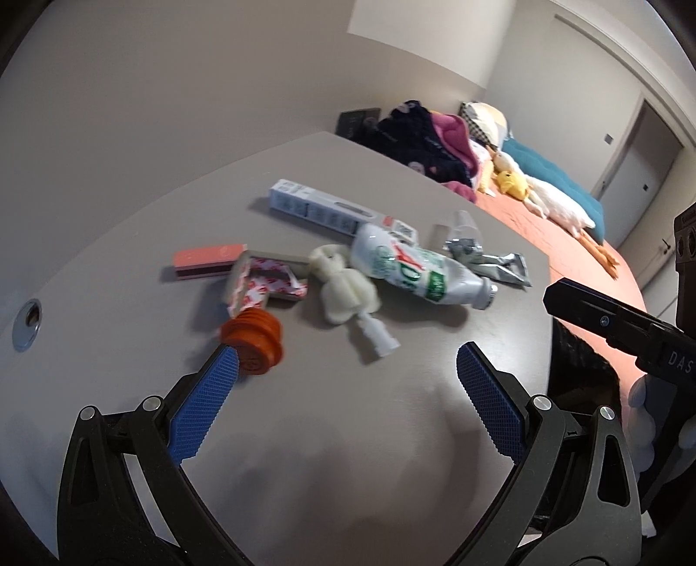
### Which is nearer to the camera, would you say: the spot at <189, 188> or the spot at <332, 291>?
The spot at <332, 291>.

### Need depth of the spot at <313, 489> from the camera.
12.9 cm.

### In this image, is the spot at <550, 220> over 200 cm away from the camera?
No.

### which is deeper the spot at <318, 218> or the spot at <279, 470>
The spot at <318, 218>.

